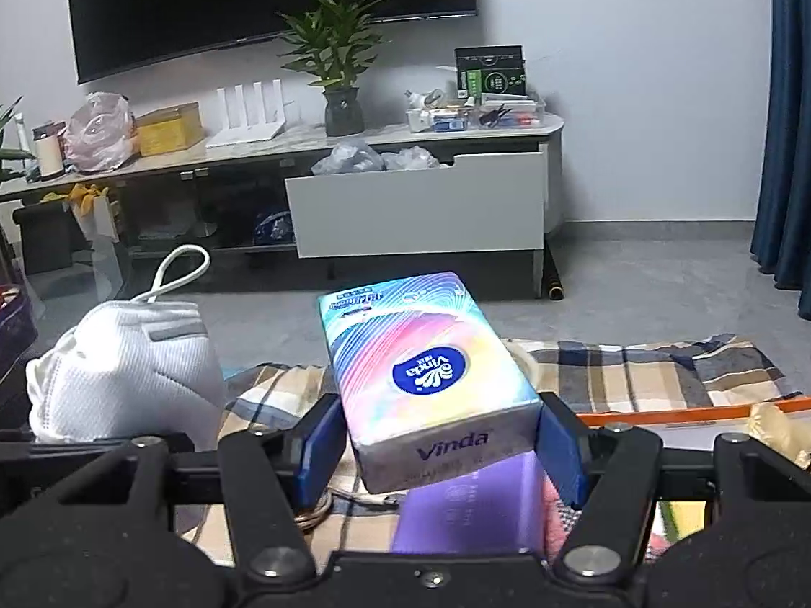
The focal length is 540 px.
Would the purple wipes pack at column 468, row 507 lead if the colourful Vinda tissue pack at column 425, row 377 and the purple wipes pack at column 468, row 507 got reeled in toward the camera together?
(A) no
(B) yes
(A)
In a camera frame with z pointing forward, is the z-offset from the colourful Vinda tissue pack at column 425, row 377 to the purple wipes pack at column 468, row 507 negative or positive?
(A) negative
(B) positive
(B)
